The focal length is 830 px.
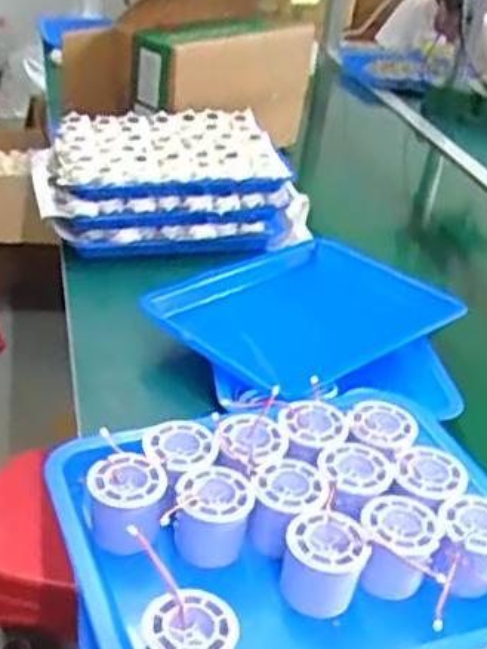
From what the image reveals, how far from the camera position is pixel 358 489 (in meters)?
0.609

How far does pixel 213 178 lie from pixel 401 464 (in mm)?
691

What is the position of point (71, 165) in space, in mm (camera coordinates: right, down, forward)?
(-237, -218, 1159)

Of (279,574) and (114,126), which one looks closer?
(279,574)

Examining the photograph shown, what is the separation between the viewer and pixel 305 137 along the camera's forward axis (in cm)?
255.9

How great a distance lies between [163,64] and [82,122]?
0.199m

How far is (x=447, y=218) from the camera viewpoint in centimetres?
221.3

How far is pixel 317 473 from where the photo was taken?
2.030ft

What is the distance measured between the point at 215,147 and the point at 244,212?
4.51 inches

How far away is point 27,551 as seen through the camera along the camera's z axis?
104.8 cm

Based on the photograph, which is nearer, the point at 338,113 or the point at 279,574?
the point at 279,574

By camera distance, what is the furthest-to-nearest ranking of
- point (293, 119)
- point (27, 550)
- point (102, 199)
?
1. point (293, 119)
2. point (102, 199)
3. point (27, 550)

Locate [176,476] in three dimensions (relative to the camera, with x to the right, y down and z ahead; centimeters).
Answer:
(-4.9, 11.2, 60.4)

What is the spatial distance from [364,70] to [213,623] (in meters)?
2.175

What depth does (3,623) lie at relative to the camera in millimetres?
1057

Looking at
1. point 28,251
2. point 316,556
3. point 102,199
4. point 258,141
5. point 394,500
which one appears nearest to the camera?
point 316,556

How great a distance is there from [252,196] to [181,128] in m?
0.202

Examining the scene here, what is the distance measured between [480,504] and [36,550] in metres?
0.645

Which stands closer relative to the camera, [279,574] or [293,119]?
[279,574]

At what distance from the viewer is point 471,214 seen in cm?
218.6

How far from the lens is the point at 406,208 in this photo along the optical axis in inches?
88.71

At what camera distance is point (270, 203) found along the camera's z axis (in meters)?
1.248

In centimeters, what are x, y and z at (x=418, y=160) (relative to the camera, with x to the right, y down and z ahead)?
(43.5, -40.5, 217.2)
